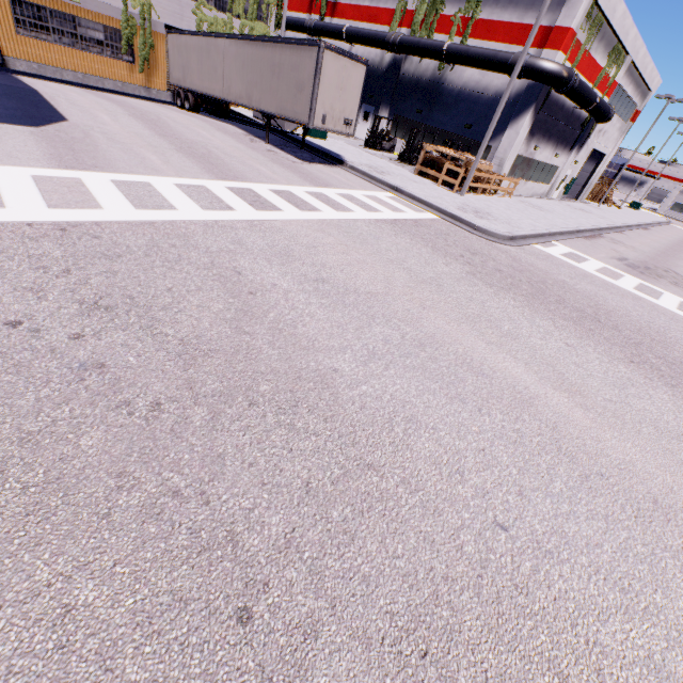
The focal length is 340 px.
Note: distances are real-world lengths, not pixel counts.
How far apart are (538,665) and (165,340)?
4.65 m

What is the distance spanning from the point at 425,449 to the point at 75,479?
10.8 feet

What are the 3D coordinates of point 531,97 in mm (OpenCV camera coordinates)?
(11261, -14415, 20188)

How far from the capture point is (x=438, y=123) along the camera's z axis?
24781 mm

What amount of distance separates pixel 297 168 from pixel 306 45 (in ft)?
14.5

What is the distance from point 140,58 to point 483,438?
2856 cm

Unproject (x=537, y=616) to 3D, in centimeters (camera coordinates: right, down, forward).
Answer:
(159, 224, 278)

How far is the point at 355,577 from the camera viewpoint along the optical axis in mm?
2668

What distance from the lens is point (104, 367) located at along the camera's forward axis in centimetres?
365

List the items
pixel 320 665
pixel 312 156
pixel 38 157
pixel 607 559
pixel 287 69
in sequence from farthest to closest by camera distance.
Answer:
pixel 312 156, pixel 287 69, pixel 38 157, pixel 607 559, pixel 320 665

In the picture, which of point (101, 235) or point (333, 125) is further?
point (333, 125)

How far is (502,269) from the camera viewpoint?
1023 cm

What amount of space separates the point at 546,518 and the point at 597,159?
4360 centimetres

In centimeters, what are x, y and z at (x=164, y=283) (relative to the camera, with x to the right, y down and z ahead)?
(-268, -88, 518)

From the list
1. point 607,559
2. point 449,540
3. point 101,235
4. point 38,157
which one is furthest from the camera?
point 38,157

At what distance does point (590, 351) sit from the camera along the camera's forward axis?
7156mm

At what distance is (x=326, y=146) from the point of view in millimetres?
19688

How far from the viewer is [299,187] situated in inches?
466

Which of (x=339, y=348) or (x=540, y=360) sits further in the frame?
(x=540, y=360)

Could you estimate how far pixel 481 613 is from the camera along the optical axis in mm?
2697

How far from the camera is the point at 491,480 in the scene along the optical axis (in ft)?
12.4

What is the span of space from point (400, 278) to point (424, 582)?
6.02 m
